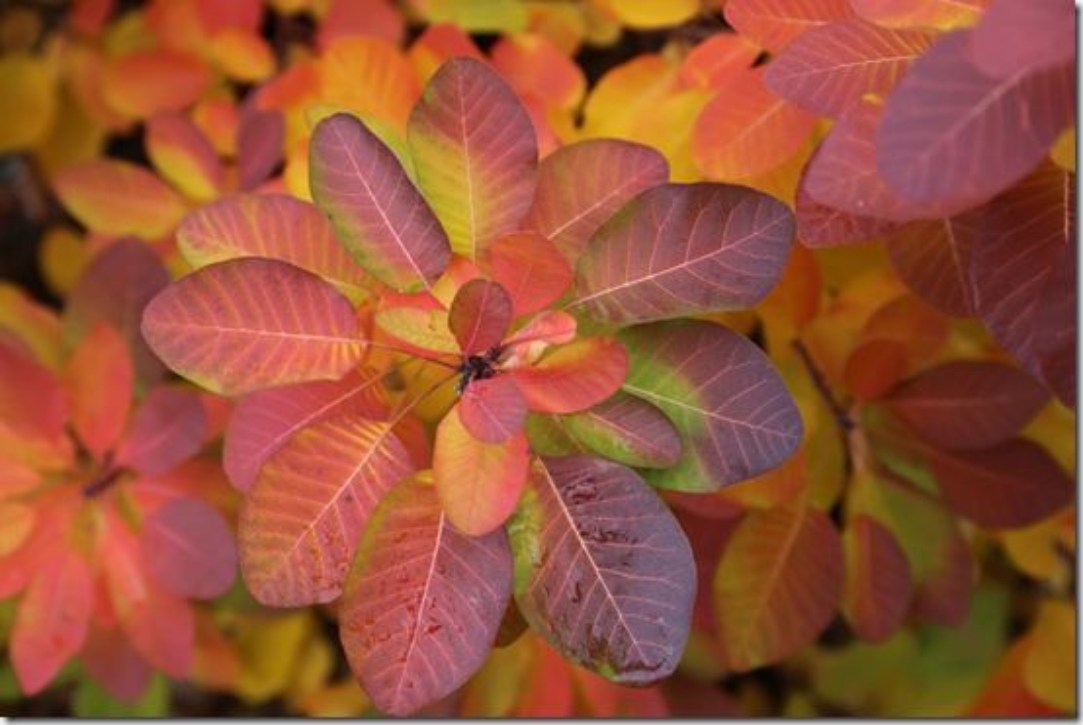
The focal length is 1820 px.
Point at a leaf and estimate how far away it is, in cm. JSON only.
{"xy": [421, 602], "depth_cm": 48.8}
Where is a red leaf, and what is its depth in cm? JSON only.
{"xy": [603, 569], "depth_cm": 48.9}
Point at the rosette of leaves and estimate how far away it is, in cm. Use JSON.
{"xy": [501, 370], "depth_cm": 50.4}
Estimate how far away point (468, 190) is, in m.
0.507
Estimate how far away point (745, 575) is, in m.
0.601
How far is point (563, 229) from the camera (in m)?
0.522
